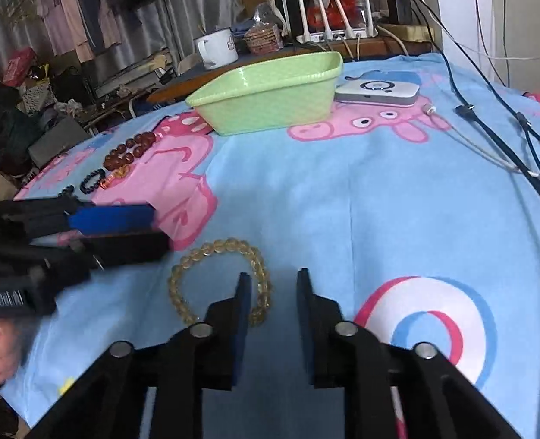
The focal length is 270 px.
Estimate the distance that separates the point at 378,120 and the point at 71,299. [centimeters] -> ~31.2 centimeters
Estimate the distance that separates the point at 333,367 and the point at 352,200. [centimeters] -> ~11.4 centimeters
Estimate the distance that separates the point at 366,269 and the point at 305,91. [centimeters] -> ~17.2 centimeters
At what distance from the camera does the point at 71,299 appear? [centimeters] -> ~16.0 centimeters
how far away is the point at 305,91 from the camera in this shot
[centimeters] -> ~22.0 centimeters
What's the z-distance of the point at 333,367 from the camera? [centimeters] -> ~6.6 centimeters
